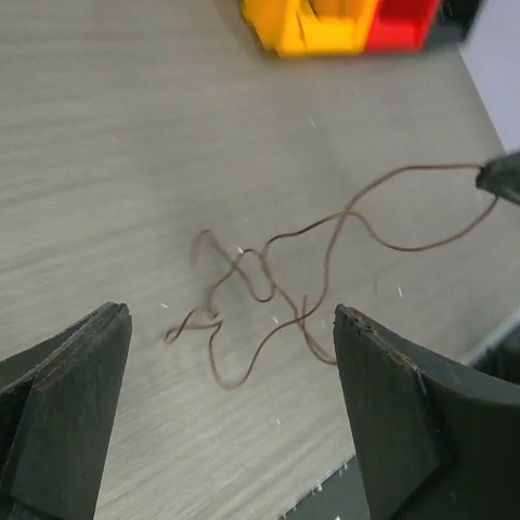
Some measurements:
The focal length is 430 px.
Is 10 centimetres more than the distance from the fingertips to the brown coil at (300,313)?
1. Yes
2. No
2
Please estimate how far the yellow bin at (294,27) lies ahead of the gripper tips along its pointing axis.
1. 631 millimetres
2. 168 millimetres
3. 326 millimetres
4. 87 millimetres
3
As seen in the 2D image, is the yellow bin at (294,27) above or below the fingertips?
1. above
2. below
1
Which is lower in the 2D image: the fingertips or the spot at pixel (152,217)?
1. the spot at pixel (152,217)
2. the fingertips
2
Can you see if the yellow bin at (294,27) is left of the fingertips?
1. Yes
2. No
2
